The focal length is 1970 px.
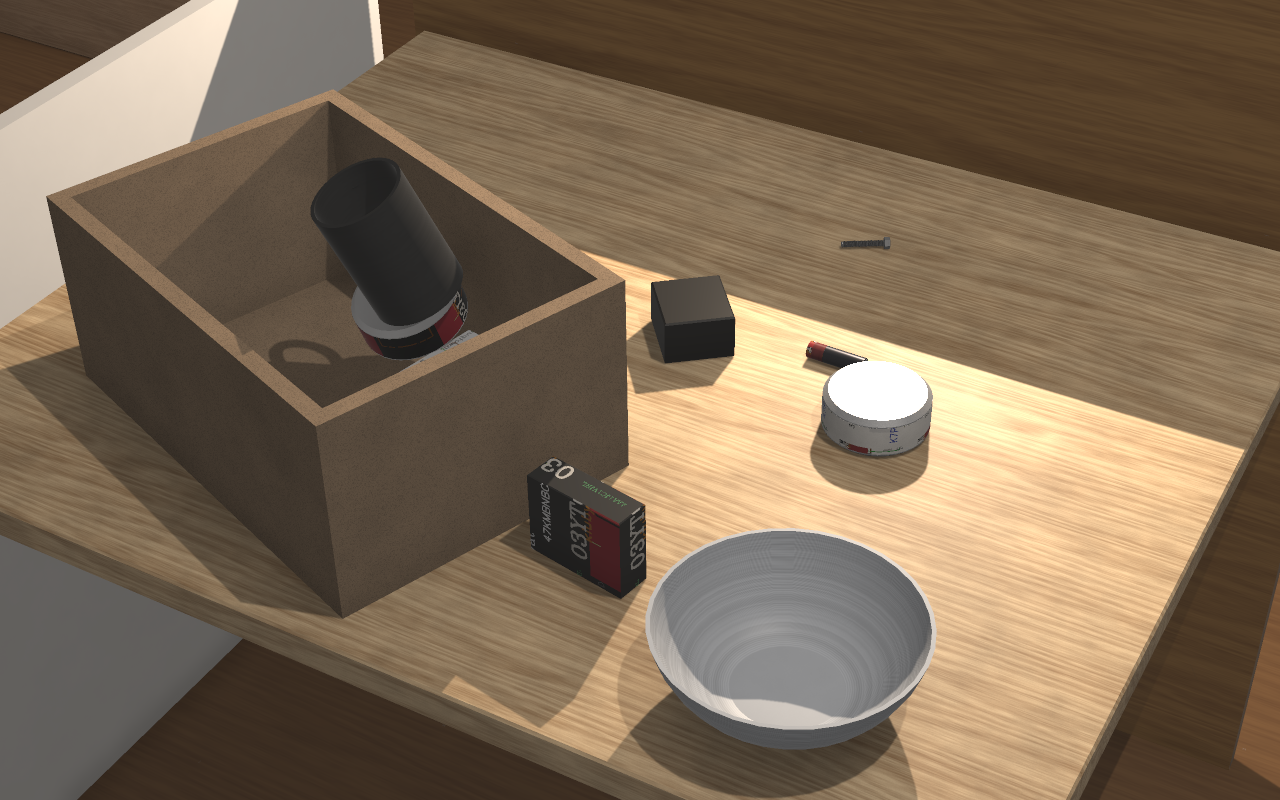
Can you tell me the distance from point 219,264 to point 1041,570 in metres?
0.711

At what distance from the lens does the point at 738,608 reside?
4.424 ft

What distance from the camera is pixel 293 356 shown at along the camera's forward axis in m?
1.620

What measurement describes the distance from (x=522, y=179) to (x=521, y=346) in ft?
1.686

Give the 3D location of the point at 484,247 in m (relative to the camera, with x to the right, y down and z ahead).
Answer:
(-0.120, -0.117, 1.516)

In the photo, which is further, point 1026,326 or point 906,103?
point 906,103

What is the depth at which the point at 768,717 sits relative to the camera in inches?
50.72

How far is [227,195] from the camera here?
159.9 cm

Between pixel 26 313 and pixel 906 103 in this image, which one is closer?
pixel 26 313

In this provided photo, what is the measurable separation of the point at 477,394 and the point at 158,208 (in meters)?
0.369

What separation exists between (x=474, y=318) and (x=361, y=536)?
0.932ft

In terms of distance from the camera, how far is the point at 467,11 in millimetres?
2053

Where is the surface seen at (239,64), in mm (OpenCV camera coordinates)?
(-398, -334, 1958)

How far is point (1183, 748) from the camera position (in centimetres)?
210.7

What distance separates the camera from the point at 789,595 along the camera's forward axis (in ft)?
4.444

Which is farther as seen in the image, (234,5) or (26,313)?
(234,5)

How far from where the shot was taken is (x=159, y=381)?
1.472 m

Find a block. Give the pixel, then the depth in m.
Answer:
(692,319), 1.591 m

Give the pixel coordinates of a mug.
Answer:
(387, 241)
